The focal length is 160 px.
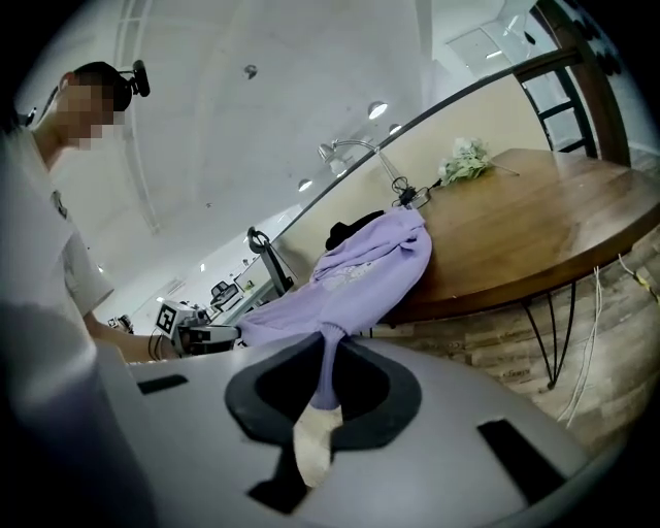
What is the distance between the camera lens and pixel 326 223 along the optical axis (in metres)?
0.922

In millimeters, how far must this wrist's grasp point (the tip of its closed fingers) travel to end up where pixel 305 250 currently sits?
1060

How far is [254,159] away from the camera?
11.038 ft

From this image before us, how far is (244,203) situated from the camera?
4261 millimetres

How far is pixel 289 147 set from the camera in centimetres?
371.6

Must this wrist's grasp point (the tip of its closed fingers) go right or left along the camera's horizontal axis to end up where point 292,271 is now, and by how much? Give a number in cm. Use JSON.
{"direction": "left", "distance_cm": 33.2}

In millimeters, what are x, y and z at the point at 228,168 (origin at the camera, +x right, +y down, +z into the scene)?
(-2439, -2159, 3075)

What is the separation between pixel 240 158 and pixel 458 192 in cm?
428.6

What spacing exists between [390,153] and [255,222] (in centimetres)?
539.5

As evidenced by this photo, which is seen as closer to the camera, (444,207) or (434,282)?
(434,282)

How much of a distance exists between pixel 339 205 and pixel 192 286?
525.6cm

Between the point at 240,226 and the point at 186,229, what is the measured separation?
5.560ft

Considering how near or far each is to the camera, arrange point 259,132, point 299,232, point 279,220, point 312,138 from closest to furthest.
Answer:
1. point 299,232
2. point 259,132
3. point 312,138
4. point 279,220

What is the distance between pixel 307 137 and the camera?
369.8 centimetres

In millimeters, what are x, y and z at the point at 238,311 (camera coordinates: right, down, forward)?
(-774, 464, 1183)

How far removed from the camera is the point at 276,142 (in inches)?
130.29

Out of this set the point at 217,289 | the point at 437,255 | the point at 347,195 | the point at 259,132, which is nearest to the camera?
the point at 437,255

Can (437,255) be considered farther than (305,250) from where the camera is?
No

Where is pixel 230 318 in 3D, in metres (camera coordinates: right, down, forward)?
(-0.819, 0.502, 1.117)

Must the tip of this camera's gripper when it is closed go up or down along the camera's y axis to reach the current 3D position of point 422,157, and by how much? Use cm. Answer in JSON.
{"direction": "up", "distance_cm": 45.2}

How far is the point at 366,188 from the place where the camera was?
69.3 centimetres

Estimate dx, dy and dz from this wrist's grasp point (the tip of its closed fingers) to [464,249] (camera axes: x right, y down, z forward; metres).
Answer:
(0.202, -0.066, 0.077)

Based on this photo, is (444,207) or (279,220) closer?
(444,207)

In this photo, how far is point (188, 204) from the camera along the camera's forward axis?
290.2 cm

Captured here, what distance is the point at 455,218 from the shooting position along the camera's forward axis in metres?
0.262

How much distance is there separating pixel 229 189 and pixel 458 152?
4.701m

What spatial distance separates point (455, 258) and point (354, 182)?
2.109ft
